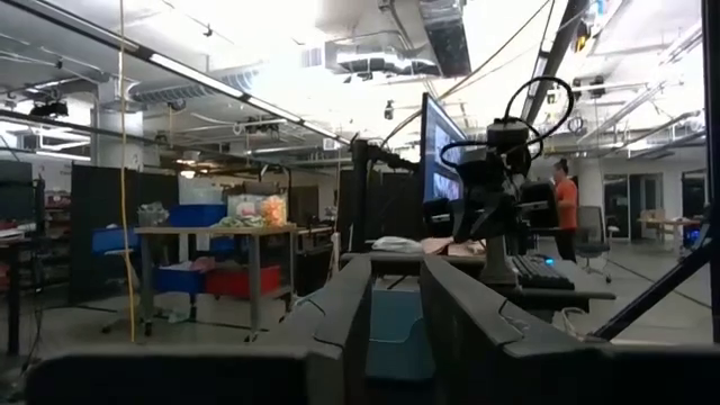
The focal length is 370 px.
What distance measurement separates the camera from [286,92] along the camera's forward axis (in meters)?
5.038

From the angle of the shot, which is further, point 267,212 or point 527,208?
point 267,212

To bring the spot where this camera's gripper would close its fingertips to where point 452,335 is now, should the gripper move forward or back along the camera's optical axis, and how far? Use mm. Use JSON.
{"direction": "back", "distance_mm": 34}

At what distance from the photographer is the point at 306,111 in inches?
217.72

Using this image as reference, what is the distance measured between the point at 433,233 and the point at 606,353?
54.0cm

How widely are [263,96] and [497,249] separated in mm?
4834

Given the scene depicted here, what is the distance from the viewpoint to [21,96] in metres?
5.143

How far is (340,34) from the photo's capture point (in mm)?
4047

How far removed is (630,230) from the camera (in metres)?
5.152

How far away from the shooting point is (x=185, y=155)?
573.3cm

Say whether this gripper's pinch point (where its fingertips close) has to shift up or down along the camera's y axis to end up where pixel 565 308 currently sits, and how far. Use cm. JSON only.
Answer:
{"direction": "down", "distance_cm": 23.2}

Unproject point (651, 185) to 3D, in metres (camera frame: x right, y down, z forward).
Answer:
(4.132, -0.298, 5.160)

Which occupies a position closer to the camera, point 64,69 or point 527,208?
point 527,208

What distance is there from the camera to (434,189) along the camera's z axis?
1.269 m

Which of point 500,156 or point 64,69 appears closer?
point 500,156

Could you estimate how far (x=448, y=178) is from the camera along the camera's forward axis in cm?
144.3

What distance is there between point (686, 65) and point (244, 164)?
6.102 m

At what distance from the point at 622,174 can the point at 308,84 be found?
4.641 m

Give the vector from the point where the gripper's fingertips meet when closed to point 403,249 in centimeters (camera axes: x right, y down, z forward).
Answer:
(12.9, 13.1, 115.8)

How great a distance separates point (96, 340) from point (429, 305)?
399.7 cm

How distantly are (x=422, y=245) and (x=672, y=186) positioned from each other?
223.41 inches

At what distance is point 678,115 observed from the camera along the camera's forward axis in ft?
16.595

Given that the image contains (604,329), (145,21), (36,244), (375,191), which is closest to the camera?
(604,329)

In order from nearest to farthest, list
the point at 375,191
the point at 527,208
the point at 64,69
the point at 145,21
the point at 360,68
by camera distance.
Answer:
the point at 527,208 < the point at 375,191 < the point at 145,21 < the point at 360,68 < the point at 64,69

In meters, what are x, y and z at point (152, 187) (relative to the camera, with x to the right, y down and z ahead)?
(-2.471, -0.218, 4.246)

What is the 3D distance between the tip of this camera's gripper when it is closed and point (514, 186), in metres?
0.439

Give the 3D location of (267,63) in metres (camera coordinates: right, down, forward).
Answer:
(-1.133, -1.680, 4.288)
